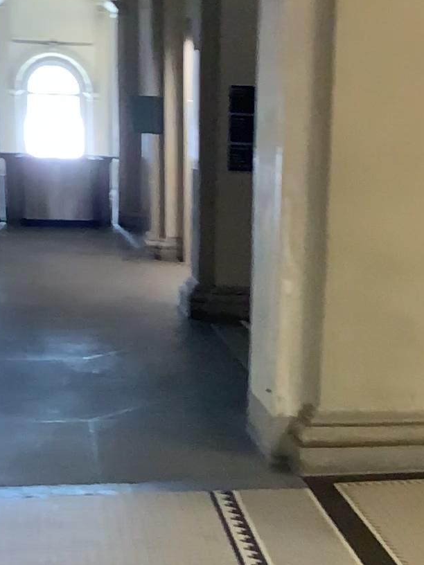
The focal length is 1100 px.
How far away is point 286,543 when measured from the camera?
13.3 ft

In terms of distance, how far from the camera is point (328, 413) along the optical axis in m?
4.94

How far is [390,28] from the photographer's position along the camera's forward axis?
4.72 m

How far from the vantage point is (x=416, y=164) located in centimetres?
480

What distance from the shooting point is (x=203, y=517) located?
4291mm

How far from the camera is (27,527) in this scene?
13.6ft
